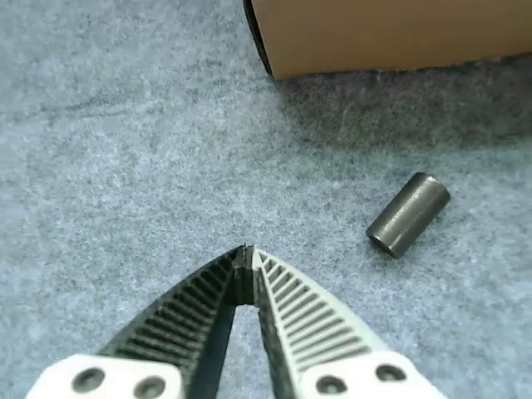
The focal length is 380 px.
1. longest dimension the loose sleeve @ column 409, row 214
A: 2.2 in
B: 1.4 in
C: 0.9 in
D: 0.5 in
B
